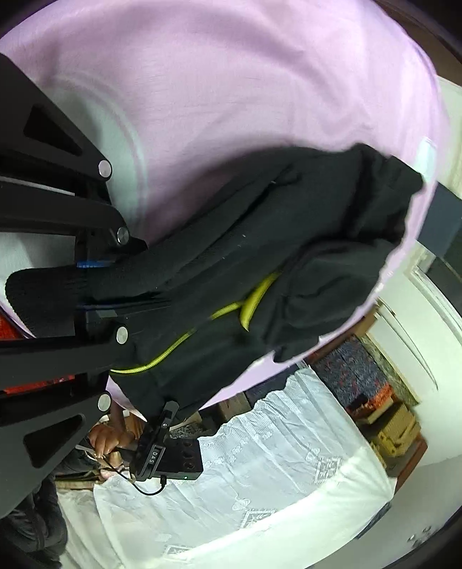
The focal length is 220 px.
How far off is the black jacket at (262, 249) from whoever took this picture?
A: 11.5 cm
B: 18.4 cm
B

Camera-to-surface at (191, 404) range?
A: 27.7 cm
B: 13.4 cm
A

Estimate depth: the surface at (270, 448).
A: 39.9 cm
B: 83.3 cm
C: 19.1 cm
B

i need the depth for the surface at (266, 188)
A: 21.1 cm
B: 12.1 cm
B

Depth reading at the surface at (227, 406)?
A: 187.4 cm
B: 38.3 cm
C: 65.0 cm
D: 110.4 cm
D

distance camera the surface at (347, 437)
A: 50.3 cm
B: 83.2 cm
B

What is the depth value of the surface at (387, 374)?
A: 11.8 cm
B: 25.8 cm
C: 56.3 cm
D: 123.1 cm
D

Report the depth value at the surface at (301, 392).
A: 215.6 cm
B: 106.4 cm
B

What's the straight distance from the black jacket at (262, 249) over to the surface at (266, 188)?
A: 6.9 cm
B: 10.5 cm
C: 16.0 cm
A

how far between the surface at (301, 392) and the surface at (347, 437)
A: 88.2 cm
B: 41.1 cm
B

